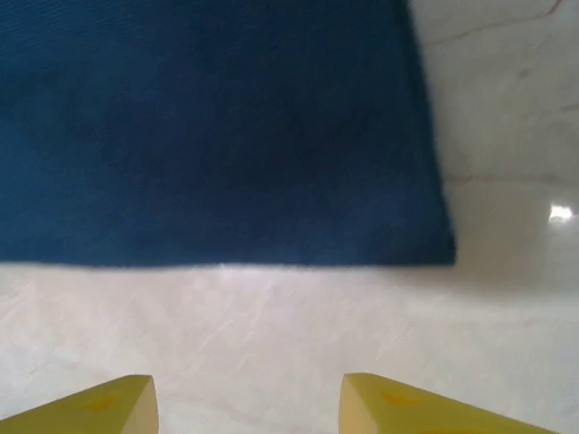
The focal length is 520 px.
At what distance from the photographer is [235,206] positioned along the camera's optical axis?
4.26 inches

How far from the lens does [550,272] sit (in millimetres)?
98

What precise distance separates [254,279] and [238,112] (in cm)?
4.0

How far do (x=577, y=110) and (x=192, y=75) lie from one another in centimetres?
6.4

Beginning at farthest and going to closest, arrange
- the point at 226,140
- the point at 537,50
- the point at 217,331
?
the point at 217,331 → the point at 226,140 → the point at 537,50

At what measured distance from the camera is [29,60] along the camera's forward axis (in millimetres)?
104

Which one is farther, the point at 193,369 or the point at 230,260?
the point at 193,369

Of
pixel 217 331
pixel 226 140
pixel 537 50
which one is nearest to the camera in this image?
pixel 537 50

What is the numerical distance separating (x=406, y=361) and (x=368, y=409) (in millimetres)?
44

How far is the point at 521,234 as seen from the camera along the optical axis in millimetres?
95

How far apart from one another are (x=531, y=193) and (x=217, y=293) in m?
0.071

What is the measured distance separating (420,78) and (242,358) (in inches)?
3.28

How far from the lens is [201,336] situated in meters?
0.134

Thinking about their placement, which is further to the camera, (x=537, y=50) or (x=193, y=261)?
(x=193, y=261)

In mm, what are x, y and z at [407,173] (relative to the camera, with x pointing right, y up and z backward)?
(21, 8, -94)

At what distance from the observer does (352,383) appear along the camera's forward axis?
0.285 feet

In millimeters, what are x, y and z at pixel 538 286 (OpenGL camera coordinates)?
(46, -13, -100)

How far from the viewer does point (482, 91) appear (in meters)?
0.084

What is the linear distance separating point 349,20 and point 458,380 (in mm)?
80

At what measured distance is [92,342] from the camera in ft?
0.492

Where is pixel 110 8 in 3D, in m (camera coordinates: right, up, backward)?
(-0.034, 0.039, -0.093)

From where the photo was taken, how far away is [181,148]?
0.105m

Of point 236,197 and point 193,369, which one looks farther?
point 193,369
